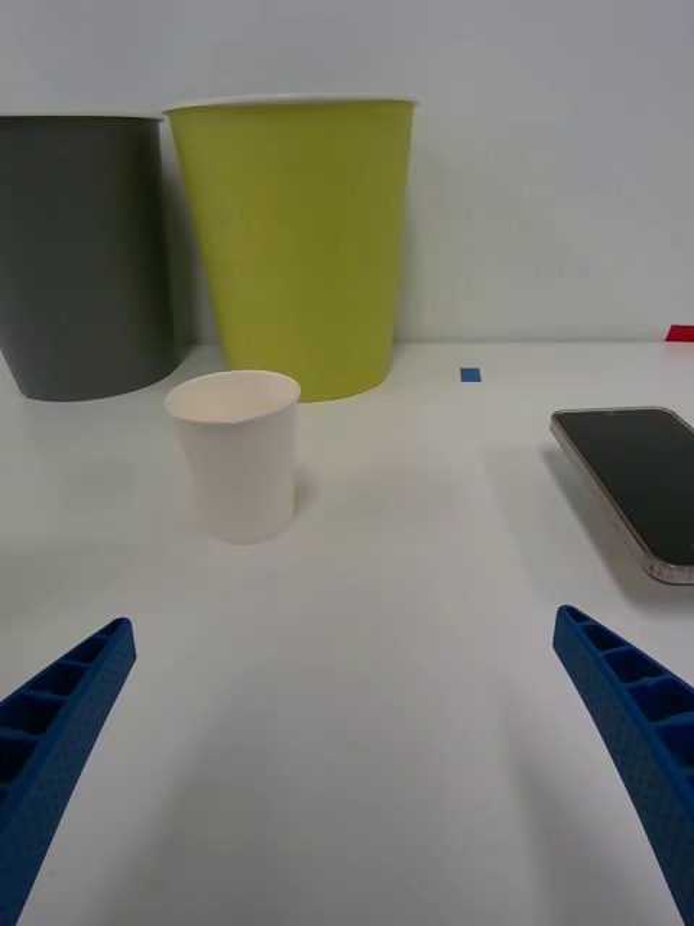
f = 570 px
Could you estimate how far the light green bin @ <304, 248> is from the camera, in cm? 43.4 cm
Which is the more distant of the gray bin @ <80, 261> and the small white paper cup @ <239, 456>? the gray bin
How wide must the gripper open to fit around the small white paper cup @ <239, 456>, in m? 0.059 m
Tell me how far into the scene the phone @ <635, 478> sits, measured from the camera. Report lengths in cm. 30.1 cm
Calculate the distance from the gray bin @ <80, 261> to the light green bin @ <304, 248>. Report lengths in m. 0.189 m
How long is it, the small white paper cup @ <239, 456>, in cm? 10.0 cm
